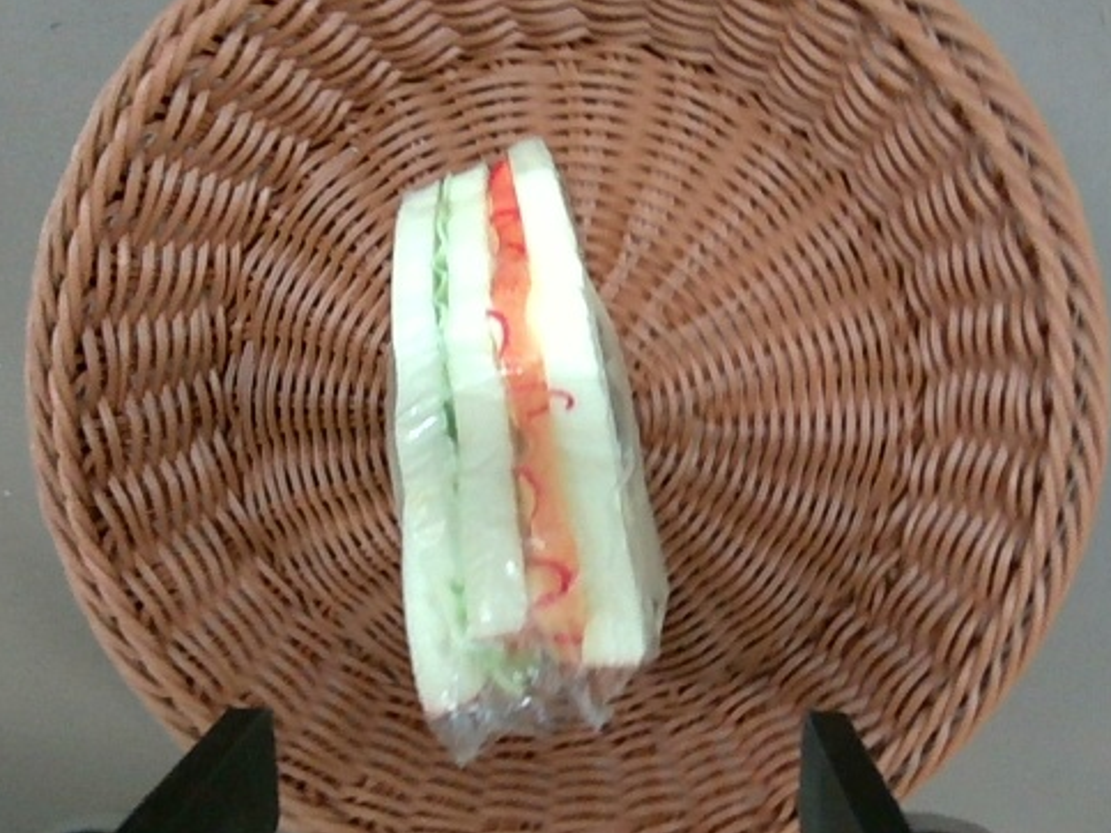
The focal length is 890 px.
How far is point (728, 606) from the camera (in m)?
0.298
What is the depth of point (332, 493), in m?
0.288
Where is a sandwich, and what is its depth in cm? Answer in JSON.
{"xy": [520, 463], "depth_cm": 19.4}
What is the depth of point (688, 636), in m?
0.299
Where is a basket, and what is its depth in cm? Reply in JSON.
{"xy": [859, 337], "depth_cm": 27.5}
